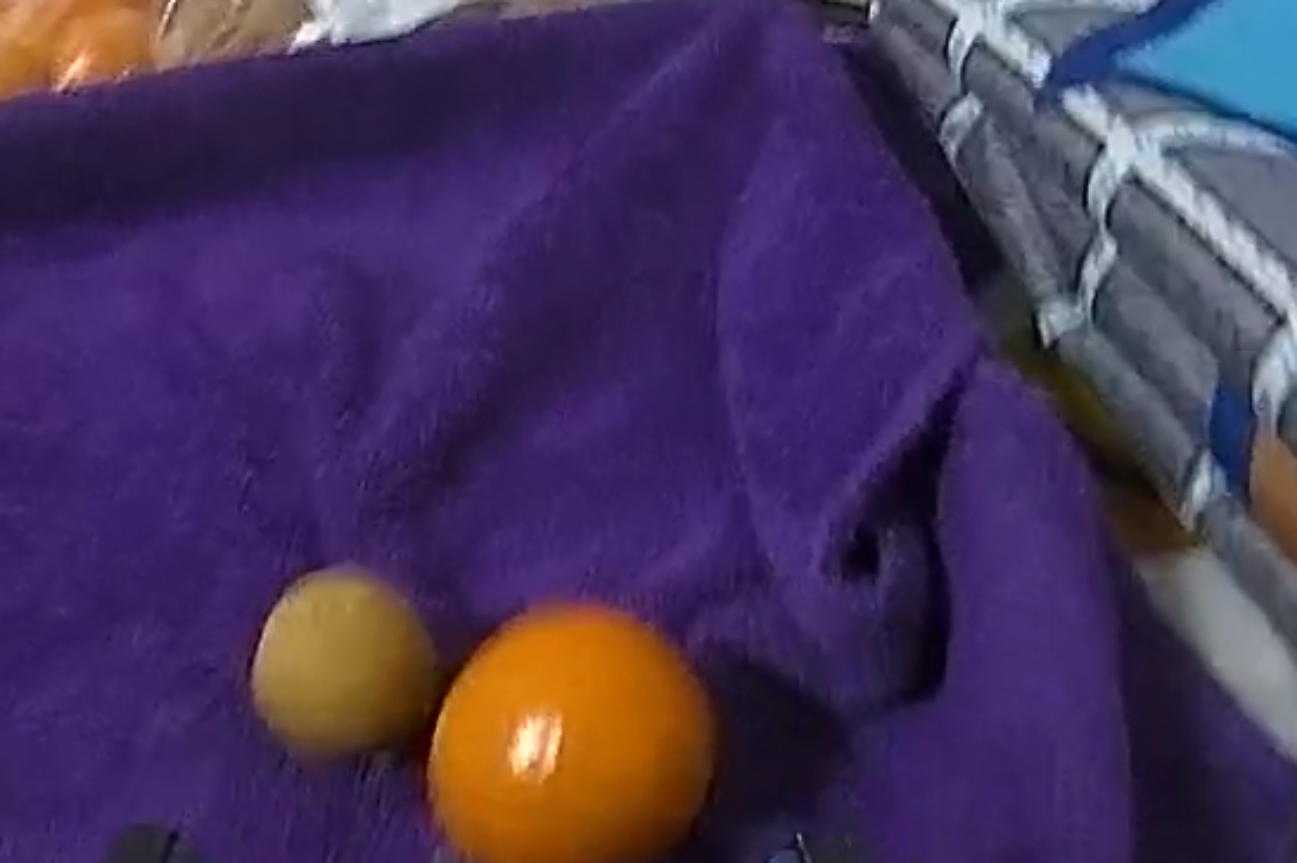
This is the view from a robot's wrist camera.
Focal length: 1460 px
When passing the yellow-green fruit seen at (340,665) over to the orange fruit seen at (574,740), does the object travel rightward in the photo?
yes
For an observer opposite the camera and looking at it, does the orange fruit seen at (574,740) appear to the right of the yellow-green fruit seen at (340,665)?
no
